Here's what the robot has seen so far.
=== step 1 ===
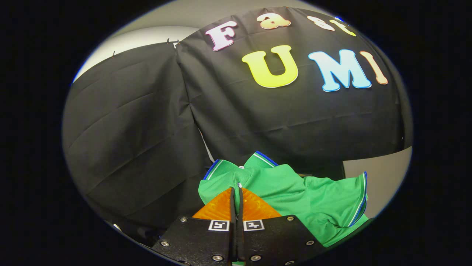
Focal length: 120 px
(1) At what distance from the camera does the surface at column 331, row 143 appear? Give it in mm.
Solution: Around 602 millimeters.
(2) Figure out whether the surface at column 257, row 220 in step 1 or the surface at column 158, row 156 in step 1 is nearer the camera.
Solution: Closer: the surface at column 257, row 220 in step 1
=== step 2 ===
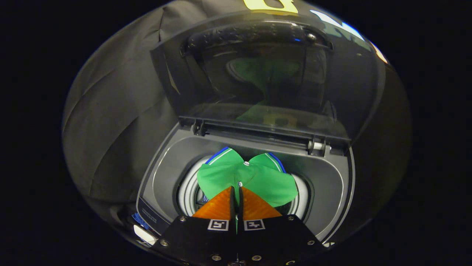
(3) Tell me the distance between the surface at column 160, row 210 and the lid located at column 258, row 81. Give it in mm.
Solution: Estimated: 286 millimeters.
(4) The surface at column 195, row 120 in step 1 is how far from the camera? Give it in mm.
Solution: It's 827 millimeters away.
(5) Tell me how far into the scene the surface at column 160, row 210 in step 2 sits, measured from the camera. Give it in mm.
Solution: It's about 138 millimeters away.
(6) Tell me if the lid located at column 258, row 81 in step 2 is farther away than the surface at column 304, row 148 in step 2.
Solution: no
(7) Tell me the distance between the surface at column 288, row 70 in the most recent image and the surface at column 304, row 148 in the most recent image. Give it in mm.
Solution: It's about 140 millimeters.
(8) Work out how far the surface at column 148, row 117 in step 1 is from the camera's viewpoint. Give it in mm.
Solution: 609 millimeters.
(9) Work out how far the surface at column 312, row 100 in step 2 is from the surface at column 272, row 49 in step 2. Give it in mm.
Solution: About 96 millimeters apart.
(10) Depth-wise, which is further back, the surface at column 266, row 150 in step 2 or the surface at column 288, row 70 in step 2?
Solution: The surface at column 266, row 150 in step 2 is deeper.
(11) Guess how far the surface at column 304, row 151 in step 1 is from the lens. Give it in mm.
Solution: 704 millimeters, roughly.
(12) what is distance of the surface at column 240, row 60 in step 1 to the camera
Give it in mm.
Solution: Looks like 628 millimeters.
